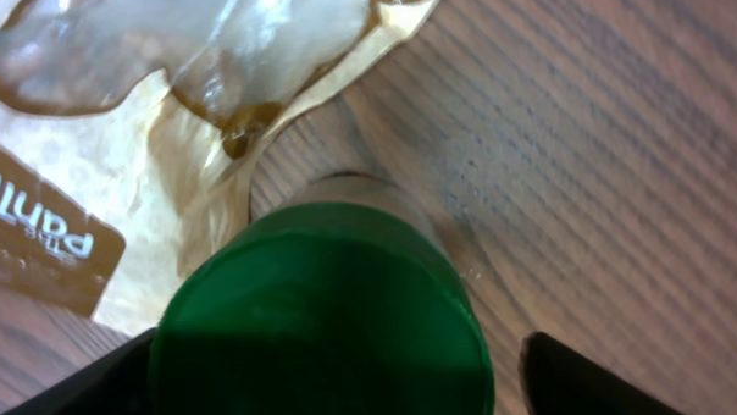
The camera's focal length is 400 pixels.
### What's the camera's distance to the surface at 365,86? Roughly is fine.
About 144 millimetres

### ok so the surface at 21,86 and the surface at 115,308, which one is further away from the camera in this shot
The surface at 115,308

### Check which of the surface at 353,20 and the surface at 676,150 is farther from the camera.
The surface at 676,150

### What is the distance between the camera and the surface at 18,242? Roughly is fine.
About 124 millimetres

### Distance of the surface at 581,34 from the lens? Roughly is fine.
About 139 millimetres

